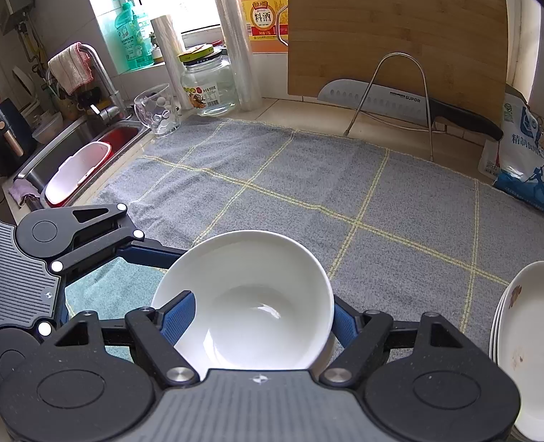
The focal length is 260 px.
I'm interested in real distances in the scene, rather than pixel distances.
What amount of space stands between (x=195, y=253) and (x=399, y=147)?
358mm

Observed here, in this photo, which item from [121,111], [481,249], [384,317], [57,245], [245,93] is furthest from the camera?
[121,111]

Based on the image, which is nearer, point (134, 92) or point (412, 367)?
point (412, 367)

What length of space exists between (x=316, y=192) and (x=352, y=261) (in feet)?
0.355

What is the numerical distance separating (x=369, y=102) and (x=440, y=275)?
0.273 meters

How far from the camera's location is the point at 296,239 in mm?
293

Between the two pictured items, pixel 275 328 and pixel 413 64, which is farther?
pixel 413 64

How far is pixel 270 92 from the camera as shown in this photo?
539 millimetres

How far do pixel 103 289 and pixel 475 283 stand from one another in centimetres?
43.6

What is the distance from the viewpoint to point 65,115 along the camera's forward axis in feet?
2.843

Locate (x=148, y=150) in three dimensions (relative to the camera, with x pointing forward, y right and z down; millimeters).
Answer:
(479, -244, -142)

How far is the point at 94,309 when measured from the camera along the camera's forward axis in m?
0.261

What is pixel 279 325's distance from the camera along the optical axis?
0.152 m

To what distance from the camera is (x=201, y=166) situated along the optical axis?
16.15 inches

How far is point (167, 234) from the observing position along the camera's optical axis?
0.325 metres

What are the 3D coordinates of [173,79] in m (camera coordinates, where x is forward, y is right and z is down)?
(0.529, -0.222, -0.331)

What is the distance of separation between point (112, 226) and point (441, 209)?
13.85 inches

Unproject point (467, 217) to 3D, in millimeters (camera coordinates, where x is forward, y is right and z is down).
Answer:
(274, 249, -8)

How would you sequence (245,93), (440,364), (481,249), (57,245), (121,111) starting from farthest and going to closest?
(121,111)
(245,93)
(481,249)
(57,245)
(440,364)

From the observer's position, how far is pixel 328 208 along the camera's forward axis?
1.032ft

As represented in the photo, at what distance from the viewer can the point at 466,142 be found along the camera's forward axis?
0.374 meters

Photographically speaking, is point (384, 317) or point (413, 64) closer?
point (384, 317)

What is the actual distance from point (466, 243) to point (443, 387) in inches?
11.01
